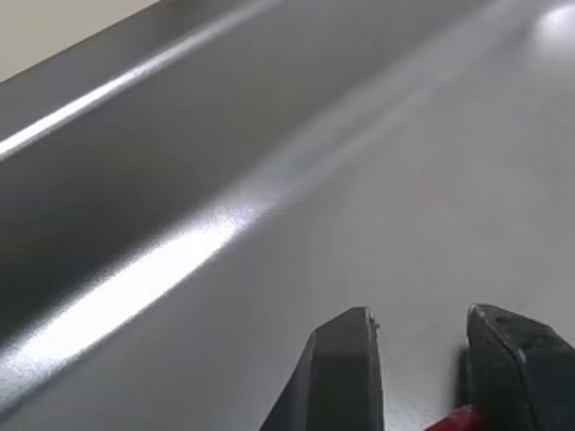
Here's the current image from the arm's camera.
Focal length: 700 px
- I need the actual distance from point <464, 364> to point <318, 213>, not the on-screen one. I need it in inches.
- It comes to 1.4 inches.
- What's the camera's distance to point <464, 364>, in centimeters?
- 10.0 centimeters or so.
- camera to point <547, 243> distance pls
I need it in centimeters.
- Roughly 11.4 centimeters.
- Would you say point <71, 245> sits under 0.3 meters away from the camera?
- Yep
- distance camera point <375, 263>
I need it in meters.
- About 0.112 meters from the camera.
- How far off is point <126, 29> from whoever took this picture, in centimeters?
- It's about 11.2 centimeters away.
